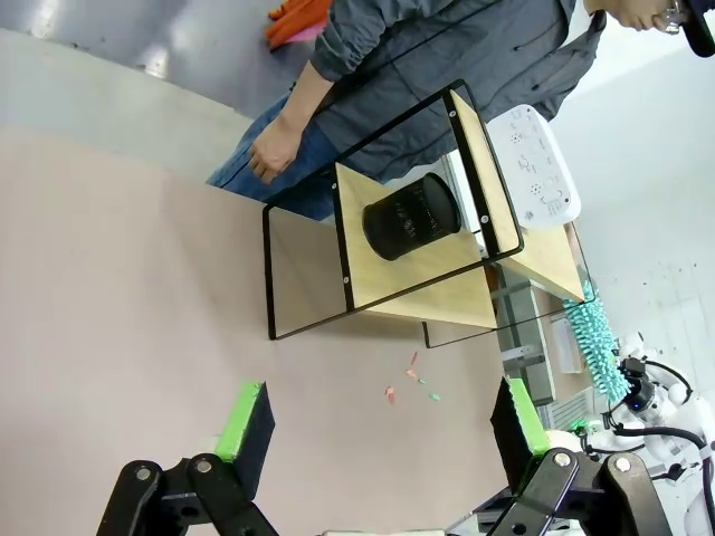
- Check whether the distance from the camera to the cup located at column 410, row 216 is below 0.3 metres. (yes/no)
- no
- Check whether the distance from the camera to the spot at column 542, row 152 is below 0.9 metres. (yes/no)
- yes
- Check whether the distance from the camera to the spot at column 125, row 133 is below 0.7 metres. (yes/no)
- no
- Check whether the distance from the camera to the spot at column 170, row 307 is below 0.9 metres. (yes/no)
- yes
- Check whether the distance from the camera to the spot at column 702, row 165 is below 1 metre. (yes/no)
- no
